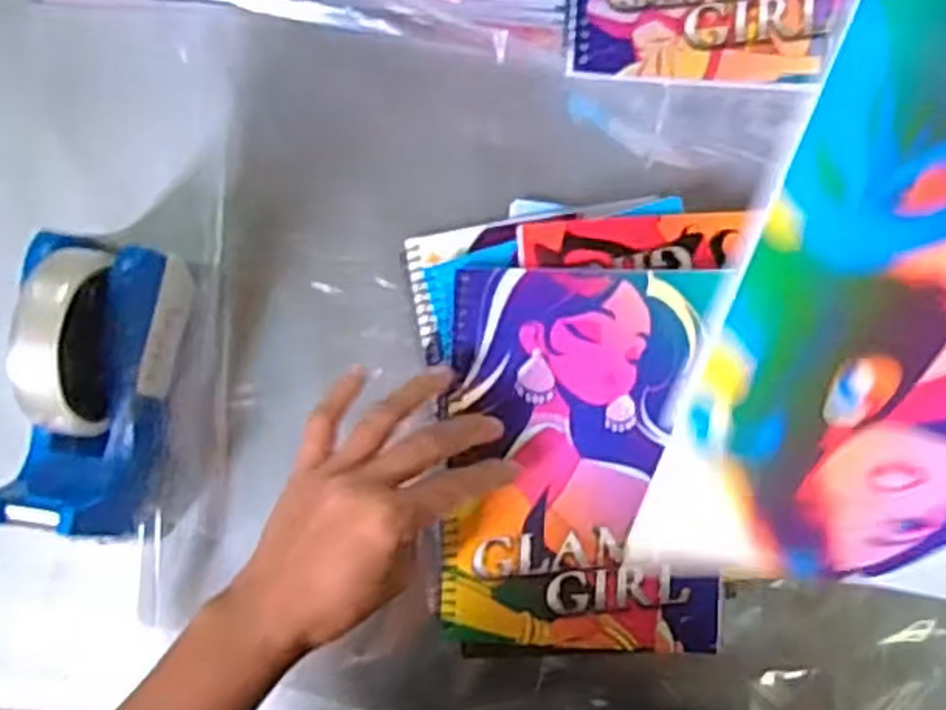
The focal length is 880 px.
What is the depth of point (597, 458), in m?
0.455
